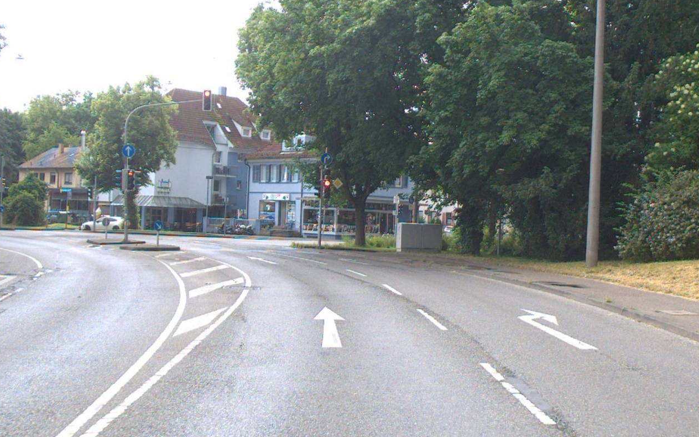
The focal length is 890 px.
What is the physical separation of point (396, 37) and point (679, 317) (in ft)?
61.2

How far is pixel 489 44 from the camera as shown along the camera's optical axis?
2668cm

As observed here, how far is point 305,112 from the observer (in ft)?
115

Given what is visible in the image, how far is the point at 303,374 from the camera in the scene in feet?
28.9

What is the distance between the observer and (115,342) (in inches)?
432

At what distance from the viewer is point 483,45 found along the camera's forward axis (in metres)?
27.2

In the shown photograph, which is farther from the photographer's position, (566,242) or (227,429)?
(566,242)

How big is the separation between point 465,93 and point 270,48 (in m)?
9.45

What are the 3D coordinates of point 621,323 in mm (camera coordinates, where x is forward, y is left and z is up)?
(13426, -4151, -1529)

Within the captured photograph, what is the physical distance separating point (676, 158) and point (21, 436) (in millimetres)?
24194

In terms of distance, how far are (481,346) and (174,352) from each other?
12.2ft

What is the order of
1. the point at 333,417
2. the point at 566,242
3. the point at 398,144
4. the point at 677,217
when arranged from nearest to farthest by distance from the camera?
the point at 333,417 → the point at 677,217 → the point at 566,242 → the point at 398,144

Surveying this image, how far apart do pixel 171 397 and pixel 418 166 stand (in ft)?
76.6

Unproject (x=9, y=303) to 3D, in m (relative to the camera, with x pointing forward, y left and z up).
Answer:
(15.85, 5.93, -1.41)

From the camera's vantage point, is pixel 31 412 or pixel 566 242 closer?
pixel 31 412

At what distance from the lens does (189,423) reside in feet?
21.8

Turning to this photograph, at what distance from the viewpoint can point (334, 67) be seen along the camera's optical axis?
32.2m

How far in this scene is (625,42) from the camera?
28706 millimetres

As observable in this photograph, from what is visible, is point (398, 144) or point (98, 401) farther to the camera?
point (398, 144)

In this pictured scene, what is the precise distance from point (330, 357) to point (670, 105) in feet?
67.1

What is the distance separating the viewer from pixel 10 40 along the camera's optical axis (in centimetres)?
5161

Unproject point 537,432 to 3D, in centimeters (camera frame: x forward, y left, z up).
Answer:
(653, -139, -150)

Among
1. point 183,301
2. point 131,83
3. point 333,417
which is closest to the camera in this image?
point 333,417
